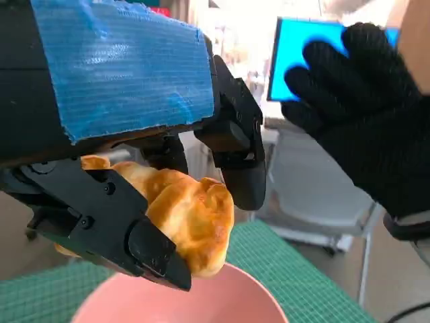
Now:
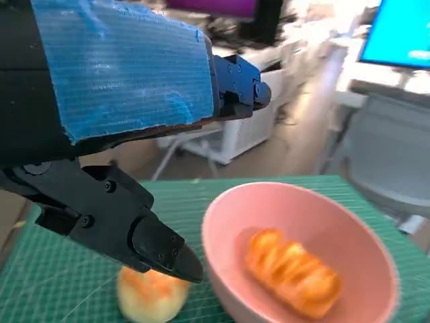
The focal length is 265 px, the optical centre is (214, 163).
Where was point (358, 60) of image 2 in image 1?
[268, 98]
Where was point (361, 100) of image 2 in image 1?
[275, 135]
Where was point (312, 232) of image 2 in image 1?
[222, 307]
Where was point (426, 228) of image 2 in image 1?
[357, 241]
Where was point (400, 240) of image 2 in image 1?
[322, 283]
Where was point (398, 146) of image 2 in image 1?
[315, 174]
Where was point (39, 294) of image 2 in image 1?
out of view
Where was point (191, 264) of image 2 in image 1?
on the gripper
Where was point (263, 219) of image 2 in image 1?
[167, 302]
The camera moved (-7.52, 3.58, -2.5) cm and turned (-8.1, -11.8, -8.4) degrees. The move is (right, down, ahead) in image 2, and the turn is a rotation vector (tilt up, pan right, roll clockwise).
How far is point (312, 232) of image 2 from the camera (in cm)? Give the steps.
In image 1: (222, 307)
Lens distortion: small
Without the rotation = (222, 307) rotated by (8.1, 11.8, 8.4) degrees = (258, 267)
Disparity in x = 258 - 312 = -54 px
Pixels from centre = 258 - 214 = 44 px
Depth = (focal length * move right - pixels from centre * move ahead) / disparity = (265 * (-7.52) - 44 * (-2.5)) / (-54) = (-1992.8 - (-110)) / (-54) = -1882.8 / (-54) = 34.9 cm
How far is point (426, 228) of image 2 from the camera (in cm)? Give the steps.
In image 1: (357, 241)
Lens distortion: small
Without the rotation = (357, 241) rotated by (8.1, 11.8, 8.4) degrees = (417, 236)
Disparity in x = 417 - 426 = -9 px, too small to triangulate
Estimated depth: about 141.5 cm
